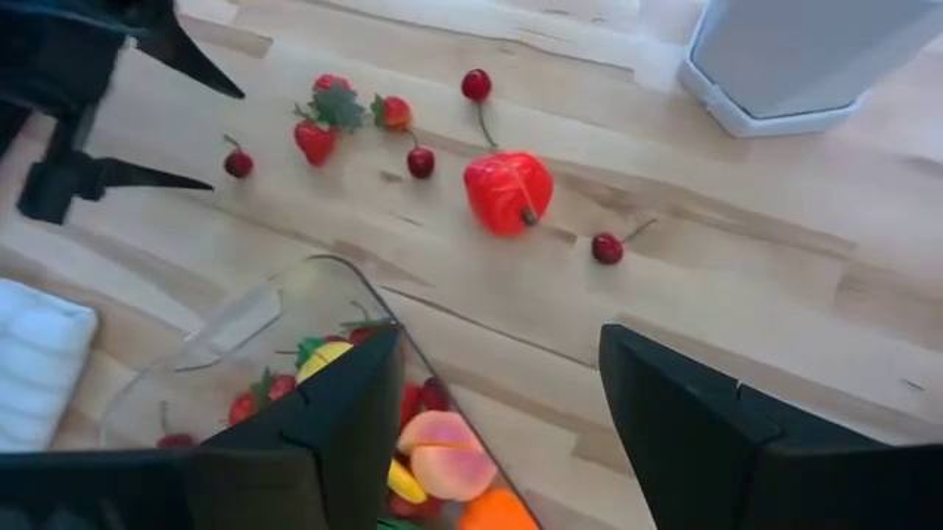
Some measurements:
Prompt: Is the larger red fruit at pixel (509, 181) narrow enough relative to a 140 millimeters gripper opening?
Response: yes

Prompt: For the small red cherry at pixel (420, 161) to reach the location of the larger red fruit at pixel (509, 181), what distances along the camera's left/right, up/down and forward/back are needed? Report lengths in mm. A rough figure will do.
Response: right 63, down 24, back 48

